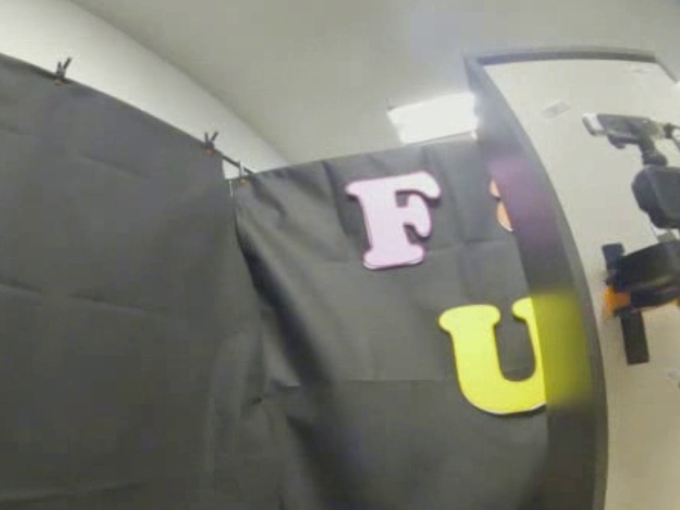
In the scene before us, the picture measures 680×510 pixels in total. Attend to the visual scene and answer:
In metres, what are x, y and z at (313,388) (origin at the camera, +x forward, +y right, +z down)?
(1.445, -0.072, 0.450)

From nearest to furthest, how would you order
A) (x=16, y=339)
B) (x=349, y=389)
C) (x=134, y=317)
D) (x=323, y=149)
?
1. (x=16, y=339)
2. (x=134, y=317)
3. (x=349, y=389)
4. (x=323, y=149)

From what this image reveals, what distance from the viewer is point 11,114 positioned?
100.8 cm

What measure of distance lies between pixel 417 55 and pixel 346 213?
2.301 meters

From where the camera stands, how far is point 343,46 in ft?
10.719

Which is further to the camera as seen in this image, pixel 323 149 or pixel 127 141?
pixel 323 149

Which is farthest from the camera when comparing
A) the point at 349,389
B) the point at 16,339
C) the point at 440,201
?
the point at 440,201

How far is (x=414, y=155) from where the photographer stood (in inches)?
73.59

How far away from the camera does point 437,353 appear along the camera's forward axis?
146.3 cm

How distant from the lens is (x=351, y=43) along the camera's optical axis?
3.248 m

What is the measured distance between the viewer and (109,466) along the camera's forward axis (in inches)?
32.92

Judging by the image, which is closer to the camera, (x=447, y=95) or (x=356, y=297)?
(x=356, y=297)

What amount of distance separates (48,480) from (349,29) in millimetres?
3386

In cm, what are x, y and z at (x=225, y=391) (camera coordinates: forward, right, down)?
(131.4, -31.7, 43.9)

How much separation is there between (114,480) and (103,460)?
57 mm

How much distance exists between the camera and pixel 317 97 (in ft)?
12.316

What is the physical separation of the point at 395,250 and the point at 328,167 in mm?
472

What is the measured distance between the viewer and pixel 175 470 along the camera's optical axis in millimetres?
1002

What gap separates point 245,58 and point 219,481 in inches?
123.53

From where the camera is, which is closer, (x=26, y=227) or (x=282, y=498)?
(x=26, y=227)

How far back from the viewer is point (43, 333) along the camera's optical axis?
83.0cm

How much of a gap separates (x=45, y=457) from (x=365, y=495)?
0.903 meters

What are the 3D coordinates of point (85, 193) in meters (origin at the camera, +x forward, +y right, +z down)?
(1.136, -0.629, -0.203)
